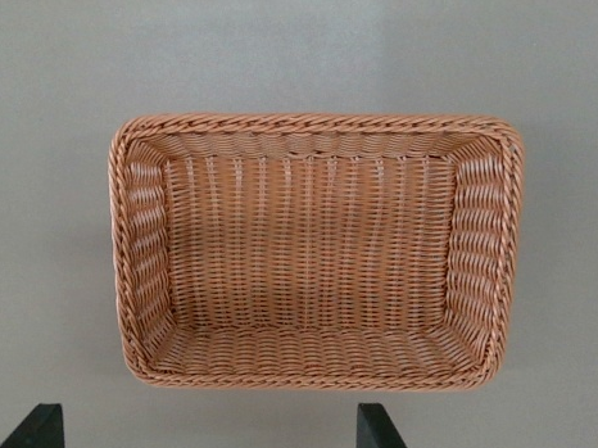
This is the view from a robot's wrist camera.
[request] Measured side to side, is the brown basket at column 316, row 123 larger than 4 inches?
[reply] yes
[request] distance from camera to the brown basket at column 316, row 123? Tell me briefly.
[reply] It's about 15.9 inches away.
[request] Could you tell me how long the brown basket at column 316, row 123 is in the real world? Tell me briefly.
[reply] That's around 13.4 inches.
